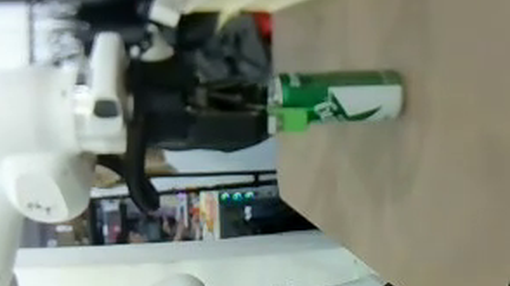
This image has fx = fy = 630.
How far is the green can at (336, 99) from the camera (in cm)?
63.0
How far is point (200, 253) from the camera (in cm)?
212.2
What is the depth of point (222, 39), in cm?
193.5
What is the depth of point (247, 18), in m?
1.88
